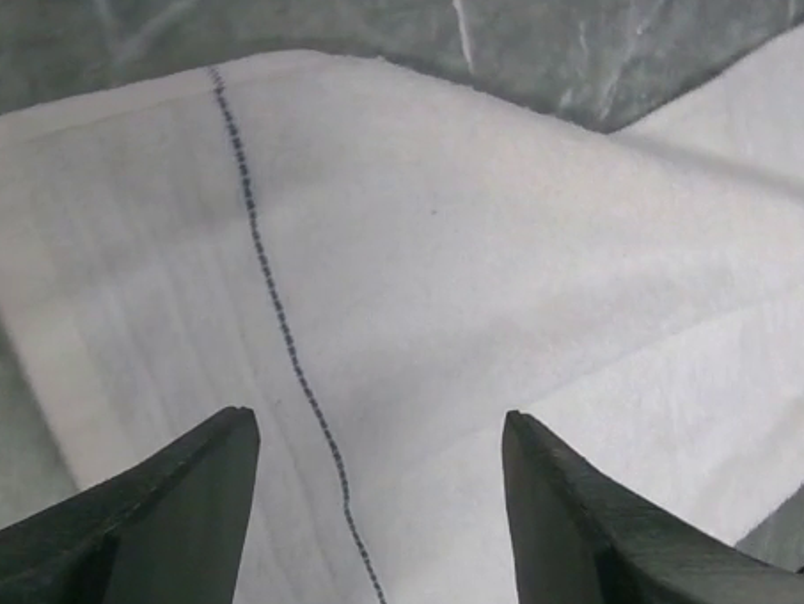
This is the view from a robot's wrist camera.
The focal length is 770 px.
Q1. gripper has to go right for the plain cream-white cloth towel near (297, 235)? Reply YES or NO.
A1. NO

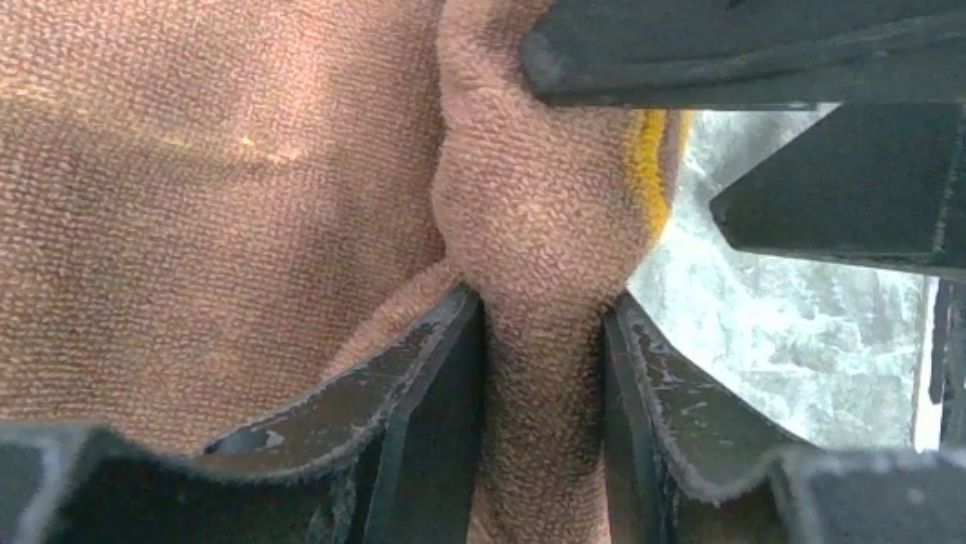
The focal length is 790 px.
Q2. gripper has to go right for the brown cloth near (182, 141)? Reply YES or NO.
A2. NO

